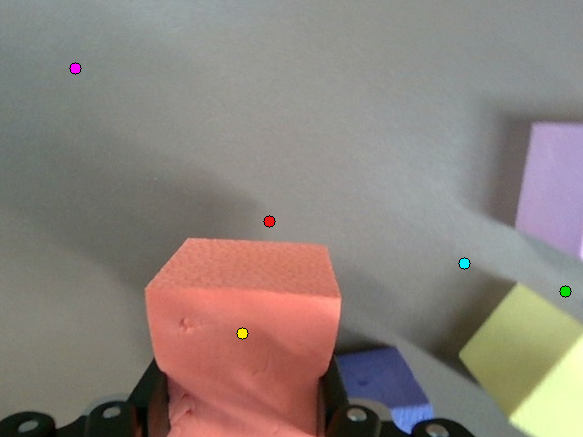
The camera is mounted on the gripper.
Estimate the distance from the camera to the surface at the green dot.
~27.6 centimeters.

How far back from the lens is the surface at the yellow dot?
~13.0 centimeters.

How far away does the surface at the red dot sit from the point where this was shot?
~26.0 centimeters.

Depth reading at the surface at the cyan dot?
~27.0 centimeters.

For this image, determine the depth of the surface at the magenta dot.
~23.8 centimeters.

